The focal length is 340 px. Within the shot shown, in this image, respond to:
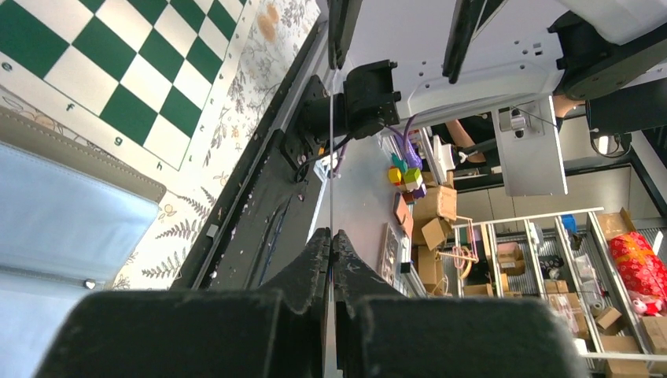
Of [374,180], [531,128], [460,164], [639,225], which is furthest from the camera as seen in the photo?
[639,225]

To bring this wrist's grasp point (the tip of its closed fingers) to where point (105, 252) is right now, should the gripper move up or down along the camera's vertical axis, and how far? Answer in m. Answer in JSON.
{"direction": "down", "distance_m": 0.019}

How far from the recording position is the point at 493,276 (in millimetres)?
4214

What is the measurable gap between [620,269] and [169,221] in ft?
14.92

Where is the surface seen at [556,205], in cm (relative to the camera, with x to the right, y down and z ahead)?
(280.3, 16.8, 424.6)

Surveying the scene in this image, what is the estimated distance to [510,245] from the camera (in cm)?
439.4

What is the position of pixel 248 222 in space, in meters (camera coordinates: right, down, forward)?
(-0.095, 0.033, 0.373)

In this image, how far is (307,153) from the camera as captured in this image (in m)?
0.49

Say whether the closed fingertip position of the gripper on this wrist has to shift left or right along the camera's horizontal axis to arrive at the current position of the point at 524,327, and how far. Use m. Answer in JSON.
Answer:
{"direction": "right", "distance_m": 0.020}

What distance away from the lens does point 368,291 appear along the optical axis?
0.08 meters

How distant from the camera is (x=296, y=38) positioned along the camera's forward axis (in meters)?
0.56

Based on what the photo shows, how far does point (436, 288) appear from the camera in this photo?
137.43 inches

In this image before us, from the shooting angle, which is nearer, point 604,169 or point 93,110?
point 93,110

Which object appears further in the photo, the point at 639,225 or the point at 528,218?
the point at 528,218

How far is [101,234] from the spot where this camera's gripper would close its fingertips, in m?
0.15

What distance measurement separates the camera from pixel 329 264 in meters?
0.10

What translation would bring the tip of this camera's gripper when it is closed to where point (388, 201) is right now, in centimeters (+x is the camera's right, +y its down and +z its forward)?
(13.5, 0.4, 69.0)

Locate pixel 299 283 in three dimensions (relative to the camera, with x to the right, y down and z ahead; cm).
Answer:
(-0.9, 2.3, 8.4)

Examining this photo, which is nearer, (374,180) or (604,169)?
(374,180)

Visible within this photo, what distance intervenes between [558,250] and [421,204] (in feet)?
6.57

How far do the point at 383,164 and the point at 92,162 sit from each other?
0.70 metres

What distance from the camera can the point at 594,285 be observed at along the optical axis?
364.9 centimetres

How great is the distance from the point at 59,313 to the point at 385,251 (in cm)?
60.1

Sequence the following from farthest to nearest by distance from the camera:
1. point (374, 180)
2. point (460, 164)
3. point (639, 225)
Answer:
1. point (639, 225)
2. point (460, 164)
3. point (374, 180)

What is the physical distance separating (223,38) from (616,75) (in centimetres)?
44.0

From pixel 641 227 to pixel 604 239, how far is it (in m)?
0.39

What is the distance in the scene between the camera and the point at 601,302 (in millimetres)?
3534
